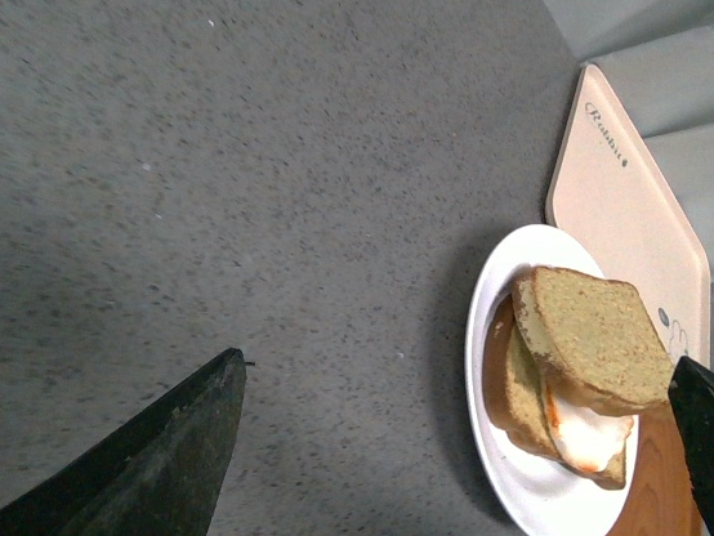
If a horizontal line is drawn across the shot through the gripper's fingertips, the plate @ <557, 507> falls below it.
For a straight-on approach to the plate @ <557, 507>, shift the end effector 90mm right and 234mm down.
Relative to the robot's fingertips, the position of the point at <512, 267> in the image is higher.
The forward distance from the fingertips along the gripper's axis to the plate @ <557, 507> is 138mm.
